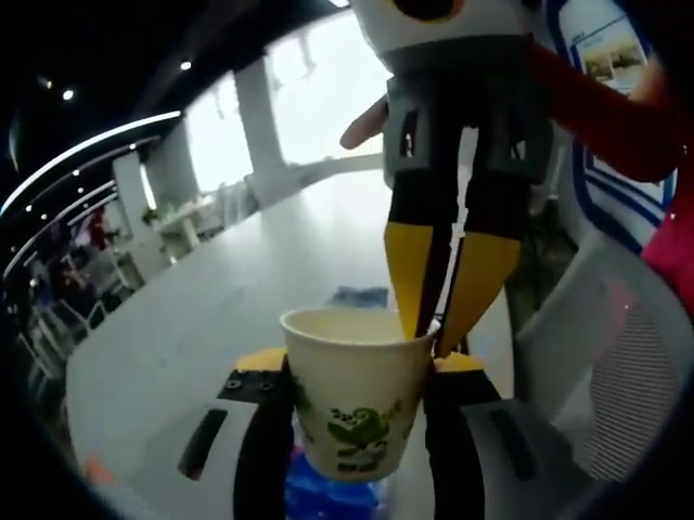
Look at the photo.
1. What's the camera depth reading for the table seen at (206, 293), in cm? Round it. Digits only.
53
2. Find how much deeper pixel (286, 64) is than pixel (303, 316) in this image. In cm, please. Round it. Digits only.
189
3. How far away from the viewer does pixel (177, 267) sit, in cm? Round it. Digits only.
76
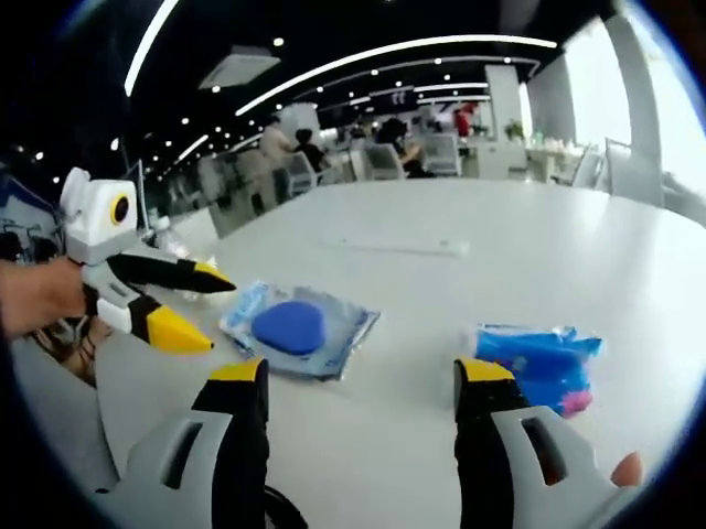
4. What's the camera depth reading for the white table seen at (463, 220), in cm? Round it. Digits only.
48
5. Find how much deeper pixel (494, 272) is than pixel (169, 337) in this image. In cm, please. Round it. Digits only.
19
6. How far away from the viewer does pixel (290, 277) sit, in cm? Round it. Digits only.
41
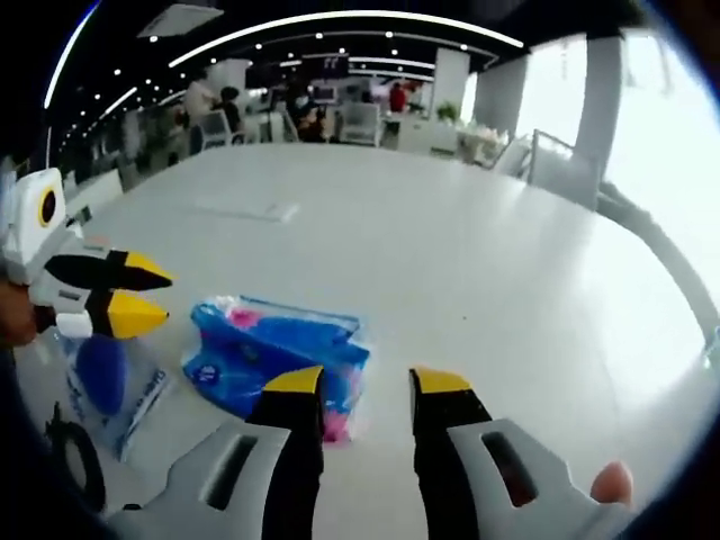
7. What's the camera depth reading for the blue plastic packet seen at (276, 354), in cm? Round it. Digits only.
14
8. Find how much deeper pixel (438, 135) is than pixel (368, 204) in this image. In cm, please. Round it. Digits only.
228
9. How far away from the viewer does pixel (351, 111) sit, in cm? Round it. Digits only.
243
